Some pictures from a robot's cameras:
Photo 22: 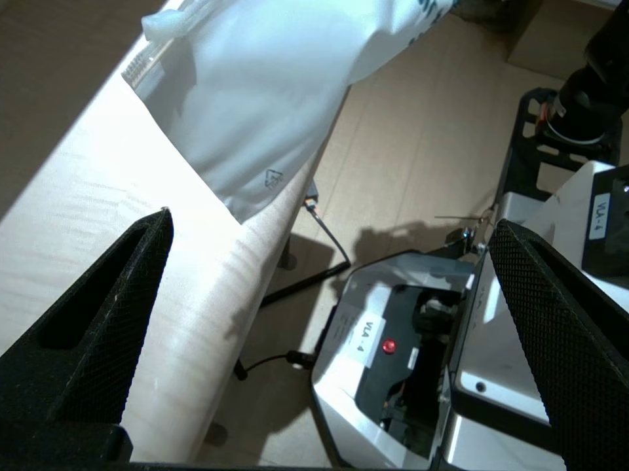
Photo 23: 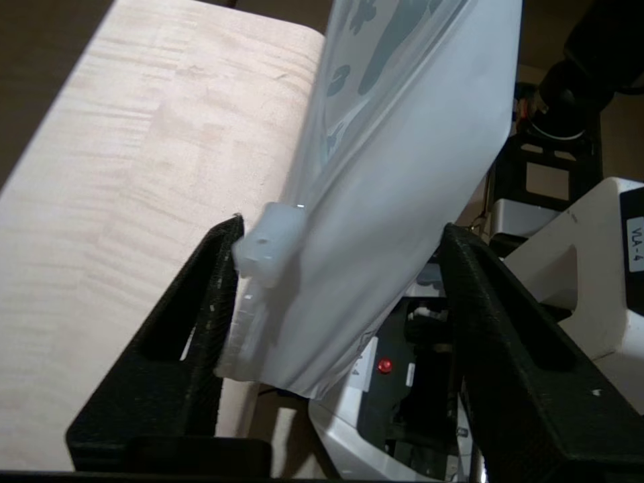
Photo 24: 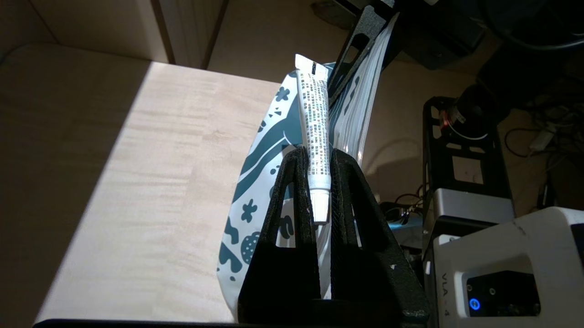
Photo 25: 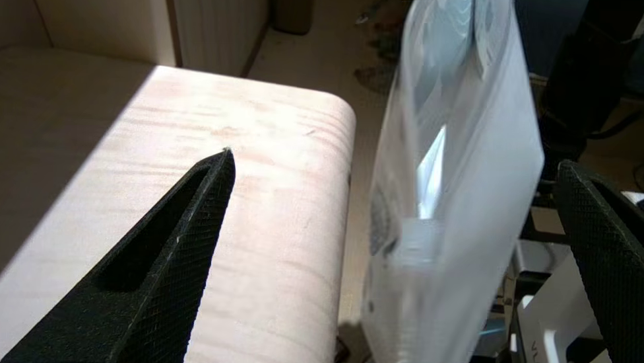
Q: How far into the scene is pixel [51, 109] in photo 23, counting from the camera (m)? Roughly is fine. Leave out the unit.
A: 0.34
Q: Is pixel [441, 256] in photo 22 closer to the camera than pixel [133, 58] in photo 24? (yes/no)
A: No
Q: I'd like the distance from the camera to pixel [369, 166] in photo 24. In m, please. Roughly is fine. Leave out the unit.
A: 1.22
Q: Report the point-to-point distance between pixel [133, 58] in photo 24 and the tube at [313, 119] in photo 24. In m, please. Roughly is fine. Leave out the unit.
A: 0.31
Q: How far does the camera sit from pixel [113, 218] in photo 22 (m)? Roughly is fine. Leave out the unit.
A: 0.34
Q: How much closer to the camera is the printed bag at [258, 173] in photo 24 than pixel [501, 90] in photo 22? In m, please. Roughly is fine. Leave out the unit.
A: 1.30
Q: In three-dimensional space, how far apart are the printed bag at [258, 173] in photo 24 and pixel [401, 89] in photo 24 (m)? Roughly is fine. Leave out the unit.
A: 1.41
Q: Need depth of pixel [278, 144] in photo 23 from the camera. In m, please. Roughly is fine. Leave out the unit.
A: 0.35
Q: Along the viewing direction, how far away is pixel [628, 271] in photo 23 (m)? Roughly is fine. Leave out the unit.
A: 0.29
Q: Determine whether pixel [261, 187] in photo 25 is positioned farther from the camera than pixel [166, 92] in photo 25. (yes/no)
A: No
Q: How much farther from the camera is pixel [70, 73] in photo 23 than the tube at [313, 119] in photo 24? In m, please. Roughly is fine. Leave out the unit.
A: 0.23
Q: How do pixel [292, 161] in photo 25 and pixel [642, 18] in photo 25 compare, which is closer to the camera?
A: pixel [292, 161] in photo 25
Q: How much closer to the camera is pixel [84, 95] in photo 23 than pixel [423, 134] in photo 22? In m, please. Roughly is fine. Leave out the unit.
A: 1.03
